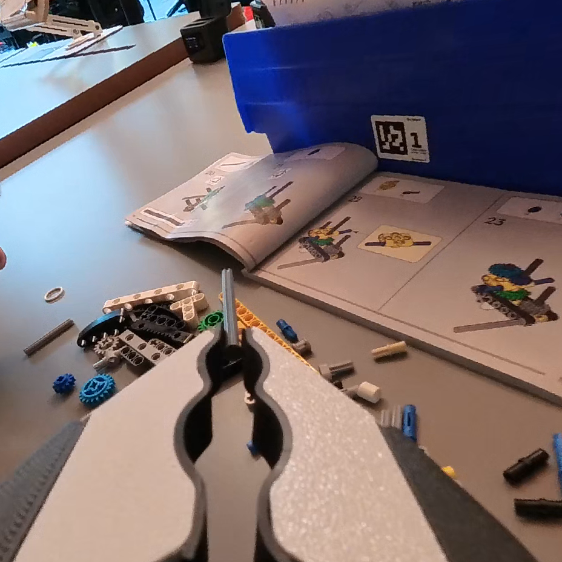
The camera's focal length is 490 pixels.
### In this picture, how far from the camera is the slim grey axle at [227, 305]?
15.8 centimeters

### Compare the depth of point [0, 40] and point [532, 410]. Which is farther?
point [0, 40]

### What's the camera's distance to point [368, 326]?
25.5 centimeters

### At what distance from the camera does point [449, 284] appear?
26.0 centimeters

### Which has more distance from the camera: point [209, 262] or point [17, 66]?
point [17, 66]

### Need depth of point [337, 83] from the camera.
35.4 centimeters

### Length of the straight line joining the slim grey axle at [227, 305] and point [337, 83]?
24.0 centimeters

